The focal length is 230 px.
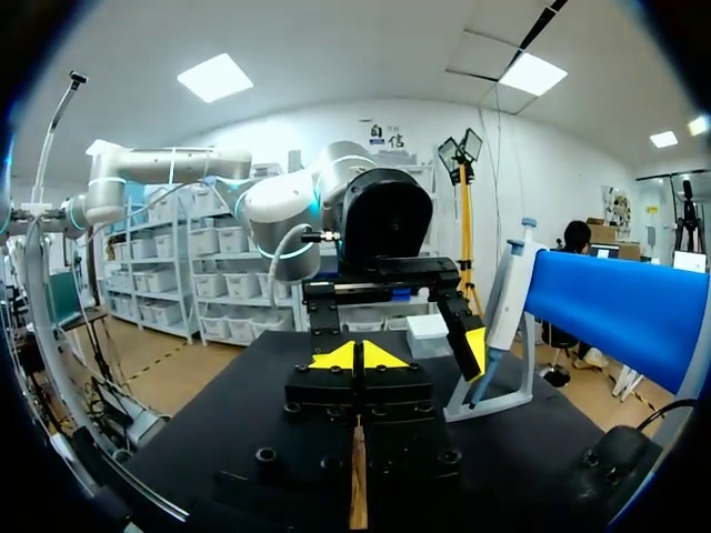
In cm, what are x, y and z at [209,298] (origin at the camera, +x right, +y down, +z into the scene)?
(-147.1, 38.2, 192.6)

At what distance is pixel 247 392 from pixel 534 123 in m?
3.776

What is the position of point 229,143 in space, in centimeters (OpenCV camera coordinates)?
(-161.9, -142.6, 232.1)

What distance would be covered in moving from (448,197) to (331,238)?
2.297m

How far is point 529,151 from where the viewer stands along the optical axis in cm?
217.2

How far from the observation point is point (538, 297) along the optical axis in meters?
0.187

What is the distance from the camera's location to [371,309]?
218.3cm

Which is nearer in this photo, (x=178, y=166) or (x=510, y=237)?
(x=178, y=166)

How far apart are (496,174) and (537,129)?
118.3cm

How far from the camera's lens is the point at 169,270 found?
7.295ft

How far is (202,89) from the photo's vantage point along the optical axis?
1.442 m

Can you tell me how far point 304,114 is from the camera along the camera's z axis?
89.09 inches

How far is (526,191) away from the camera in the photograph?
7.289 feet

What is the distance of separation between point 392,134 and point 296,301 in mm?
1930

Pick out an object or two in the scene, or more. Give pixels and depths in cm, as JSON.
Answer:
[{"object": "white pipette", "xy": [506, 298], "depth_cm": 20.7}]

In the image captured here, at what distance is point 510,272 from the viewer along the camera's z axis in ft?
0.679

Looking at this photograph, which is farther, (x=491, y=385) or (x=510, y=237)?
(x=510, y=237)

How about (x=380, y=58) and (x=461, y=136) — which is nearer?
(x=380, y=58)
